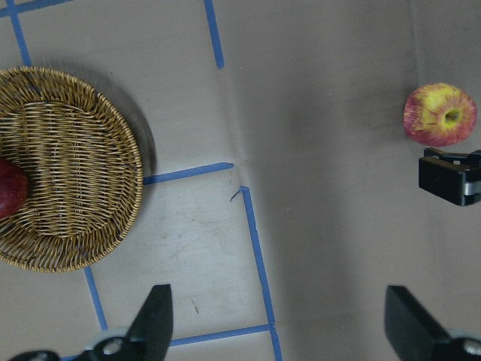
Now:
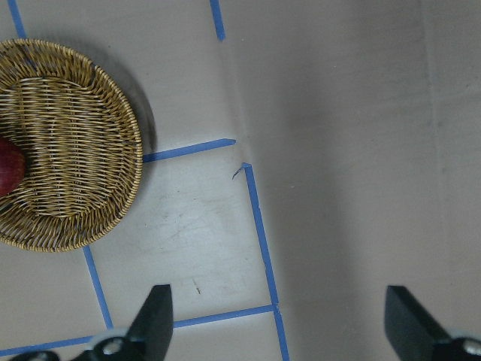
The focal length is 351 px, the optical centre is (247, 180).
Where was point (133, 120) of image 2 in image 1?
[134, 146]
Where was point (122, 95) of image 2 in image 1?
[123, 121]
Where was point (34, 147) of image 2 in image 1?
[37, 168]
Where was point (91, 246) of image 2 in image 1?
[91, 266]
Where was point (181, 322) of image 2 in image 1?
[179, 340]
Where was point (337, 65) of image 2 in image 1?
[333, 92]
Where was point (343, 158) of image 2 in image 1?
[338, 182]
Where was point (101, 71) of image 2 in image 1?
[104, 99]
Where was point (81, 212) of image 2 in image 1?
[82, 232]
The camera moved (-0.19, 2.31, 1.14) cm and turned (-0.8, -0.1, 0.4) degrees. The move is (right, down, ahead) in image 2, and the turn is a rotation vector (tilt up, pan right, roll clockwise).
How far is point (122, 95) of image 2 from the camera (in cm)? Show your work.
In image 1: (123, 121)
Lens distortion: small
Without the rotation = (123, 121) rotated by (0.8, 0.1, -0.4) degrees = (123, 117)
Disparity in y = 117 - 95 = 22 px
Pixels from centre = 117 - 180 = -63 px
Depth = (focal length * move down - pixels from centre * move ahead) / disparity = (351 * 2.31 - (-63) * 1.14) / 22 = (810.81 - (-71.82)) / 22 = 882.63 / 22 = 40.1 cm
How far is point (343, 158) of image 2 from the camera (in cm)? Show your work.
In image 1: (338, 182)
Lens distortion: small
Without the rotation = (338, 182) rotated by (0.8, 0.1, -0.4) degrees = (339, 176)
Disparity in y = 176 - 158 = 18 px
Pixels from centre = 176 - 180 = -4 px
Depth = (focal length * move down - pixels from centre * move ahead) / disparity = (351 * 2.31 - (-4) * 1.14) / 18 = (810.81 - (-4.56)) / 18 = 815.37 / 18 = 45.3 cm
